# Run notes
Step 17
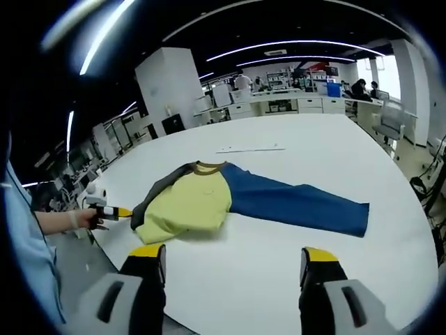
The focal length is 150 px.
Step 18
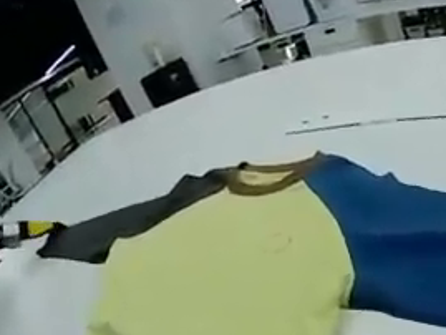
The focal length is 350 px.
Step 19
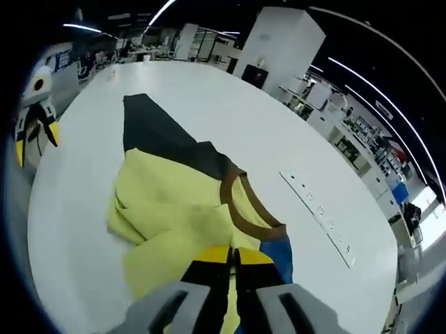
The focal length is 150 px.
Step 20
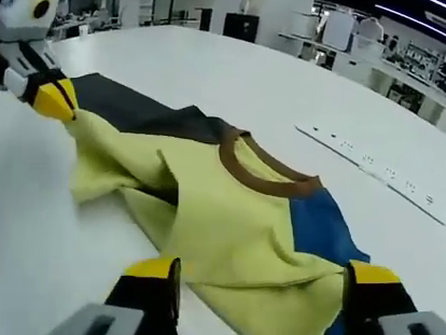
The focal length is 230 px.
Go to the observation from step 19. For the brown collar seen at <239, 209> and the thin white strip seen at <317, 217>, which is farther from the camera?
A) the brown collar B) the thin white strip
B

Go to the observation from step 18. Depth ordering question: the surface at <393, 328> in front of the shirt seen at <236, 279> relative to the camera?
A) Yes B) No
A

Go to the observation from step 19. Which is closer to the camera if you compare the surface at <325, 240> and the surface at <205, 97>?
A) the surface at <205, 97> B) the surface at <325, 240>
B

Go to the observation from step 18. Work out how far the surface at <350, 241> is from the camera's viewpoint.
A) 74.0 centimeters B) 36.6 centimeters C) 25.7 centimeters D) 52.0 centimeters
C

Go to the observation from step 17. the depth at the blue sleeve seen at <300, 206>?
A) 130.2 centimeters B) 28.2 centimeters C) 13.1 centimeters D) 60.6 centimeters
B

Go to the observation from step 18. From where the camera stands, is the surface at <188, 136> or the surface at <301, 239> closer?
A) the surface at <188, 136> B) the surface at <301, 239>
B

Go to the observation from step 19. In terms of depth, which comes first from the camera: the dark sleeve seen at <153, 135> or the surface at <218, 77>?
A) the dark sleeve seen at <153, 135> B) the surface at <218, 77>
A

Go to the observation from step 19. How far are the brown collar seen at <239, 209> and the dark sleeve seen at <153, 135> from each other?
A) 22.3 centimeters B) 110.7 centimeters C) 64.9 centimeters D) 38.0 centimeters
A

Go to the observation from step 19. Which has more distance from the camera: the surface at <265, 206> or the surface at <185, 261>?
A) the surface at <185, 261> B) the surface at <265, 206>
B

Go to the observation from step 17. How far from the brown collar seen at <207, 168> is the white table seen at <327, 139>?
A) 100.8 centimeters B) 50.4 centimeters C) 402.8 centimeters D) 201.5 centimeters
B

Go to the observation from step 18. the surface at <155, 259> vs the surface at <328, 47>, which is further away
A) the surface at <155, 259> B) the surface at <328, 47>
B

